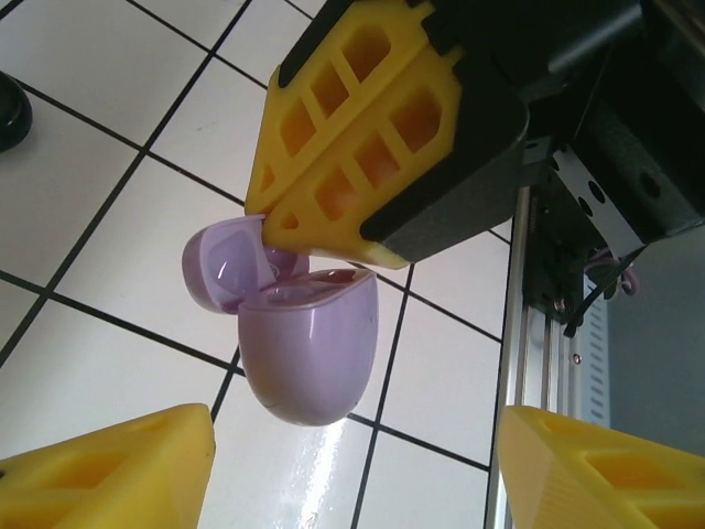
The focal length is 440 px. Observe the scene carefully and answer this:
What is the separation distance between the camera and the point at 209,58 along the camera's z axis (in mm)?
310

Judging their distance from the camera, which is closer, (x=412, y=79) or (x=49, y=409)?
(x=412, y=79)

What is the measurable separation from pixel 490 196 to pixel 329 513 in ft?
0.731

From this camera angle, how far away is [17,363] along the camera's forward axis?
200 millimetres

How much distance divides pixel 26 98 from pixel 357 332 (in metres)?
0.239

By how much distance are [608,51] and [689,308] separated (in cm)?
56.4

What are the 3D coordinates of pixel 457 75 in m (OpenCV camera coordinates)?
(0.019, -0.034, 0.077)

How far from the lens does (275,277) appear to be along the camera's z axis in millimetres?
110

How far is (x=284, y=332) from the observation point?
0.264 feet

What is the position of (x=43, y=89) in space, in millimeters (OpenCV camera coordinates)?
(-175, -101, 246)

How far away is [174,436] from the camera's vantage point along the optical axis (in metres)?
0.076

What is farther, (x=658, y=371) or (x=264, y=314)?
(x=658, y=371)

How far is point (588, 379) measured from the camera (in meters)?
0.398

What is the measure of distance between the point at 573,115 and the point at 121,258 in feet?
0.742

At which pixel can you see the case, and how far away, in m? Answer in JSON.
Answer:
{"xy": [303, 353], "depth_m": 0.081}

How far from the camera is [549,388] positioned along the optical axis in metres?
0.367

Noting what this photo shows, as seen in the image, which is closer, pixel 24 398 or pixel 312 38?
pixel 312 38

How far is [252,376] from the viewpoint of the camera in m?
0.086
